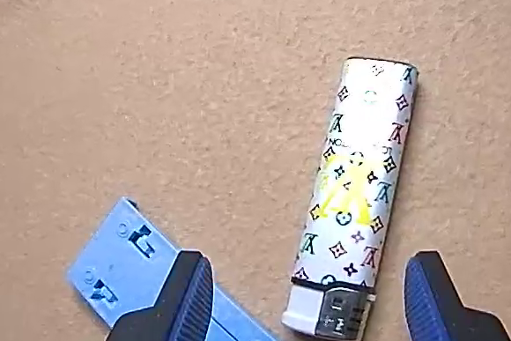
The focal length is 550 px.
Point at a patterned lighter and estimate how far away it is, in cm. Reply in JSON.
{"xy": [354, 192], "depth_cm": 15.1}
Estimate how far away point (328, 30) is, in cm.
18.0
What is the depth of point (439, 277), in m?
0.108
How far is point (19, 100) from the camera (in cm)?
21.3
